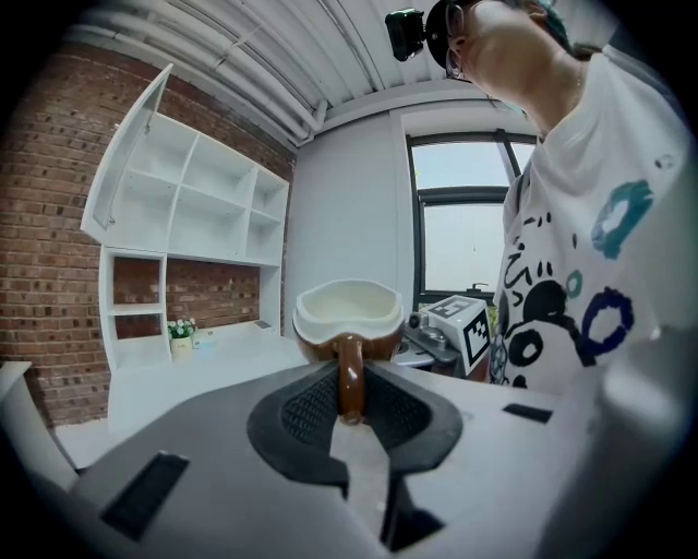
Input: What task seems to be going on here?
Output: A gripper seems to be holding or reaching for a container by its handle, perhaps to move it.
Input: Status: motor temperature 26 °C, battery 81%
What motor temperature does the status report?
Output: The motor temperature is 26 °C.
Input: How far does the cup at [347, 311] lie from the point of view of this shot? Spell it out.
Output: Thirteen centimetres.
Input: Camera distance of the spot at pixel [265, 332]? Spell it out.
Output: One hundred nine centimetres.
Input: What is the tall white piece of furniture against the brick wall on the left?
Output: It is a shelving cabinet with open compartments and a raised door.
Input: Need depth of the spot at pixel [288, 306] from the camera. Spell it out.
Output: One hundred fifty-four centimetres.
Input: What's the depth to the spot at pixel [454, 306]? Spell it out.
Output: Nineteen centimetres.
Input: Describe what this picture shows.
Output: A fisheye view from a gripper shows a brown and white handled container in front of it, with a person in a white patterned shirt on the right and white shelving against a brick wall on the left.
